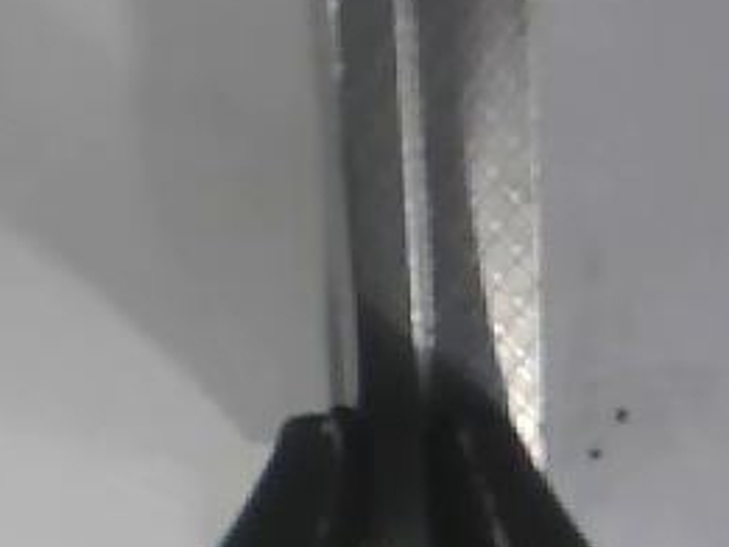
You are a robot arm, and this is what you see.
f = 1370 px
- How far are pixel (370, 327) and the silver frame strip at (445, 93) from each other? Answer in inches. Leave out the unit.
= 0.8
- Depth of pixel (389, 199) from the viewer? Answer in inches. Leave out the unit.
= 4.3
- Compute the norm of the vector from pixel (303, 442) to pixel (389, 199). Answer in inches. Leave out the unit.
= 0.8
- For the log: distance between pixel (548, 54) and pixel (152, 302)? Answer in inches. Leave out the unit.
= 1.5
